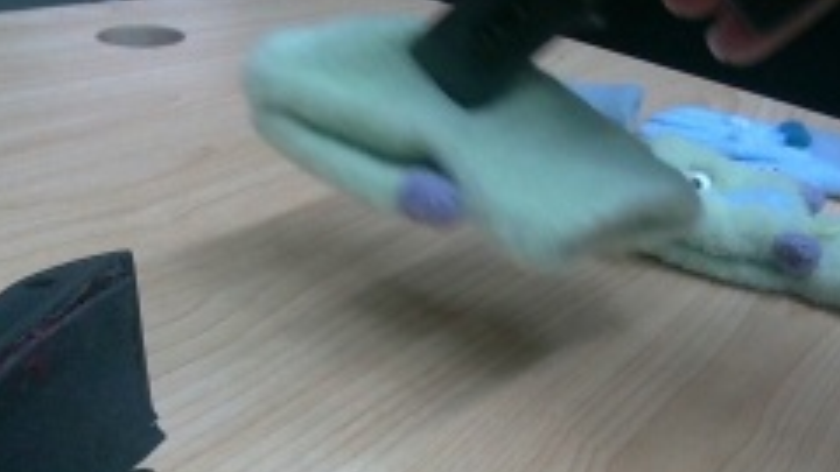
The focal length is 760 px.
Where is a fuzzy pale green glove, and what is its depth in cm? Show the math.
Position in the image: (519, 166)
Edges: (252, 53), (681, 232)
Size in the image = sqrt((681 - 252)**2 + (232 - 53)**2) = 465 px
True size ~ 11.9 cm
Distance from the camera = focal length * true size / size in the image = 760 * 11.9 / 465 = 19.4 cm
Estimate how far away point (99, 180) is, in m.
0.286
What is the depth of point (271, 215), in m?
0.276
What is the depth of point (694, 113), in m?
0.395
